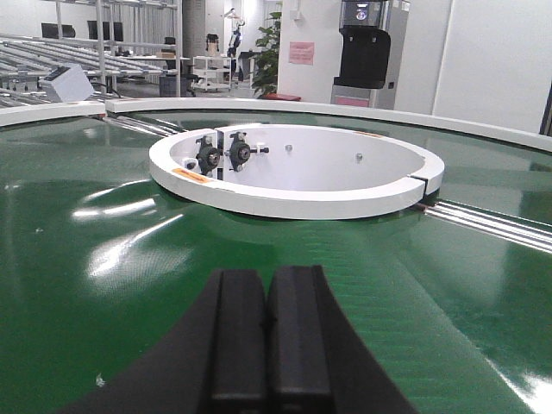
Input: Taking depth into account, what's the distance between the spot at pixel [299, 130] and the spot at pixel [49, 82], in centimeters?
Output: Approximately 102.4 centimeters.
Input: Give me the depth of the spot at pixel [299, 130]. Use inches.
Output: Roughly 45.3 inches from the viewpoint.
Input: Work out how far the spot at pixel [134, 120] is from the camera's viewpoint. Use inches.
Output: Its depth is about 50.5 inches.
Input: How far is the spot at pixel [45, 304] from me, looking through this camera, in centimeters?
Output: It's about 39.9 centimeters away.
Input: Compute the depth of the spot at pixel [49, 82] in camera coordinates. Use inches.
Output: The camera is 62.3 inches from the spot at pixel [49, 82].
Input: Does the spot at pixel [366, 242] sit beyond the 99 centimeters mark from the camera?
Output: no
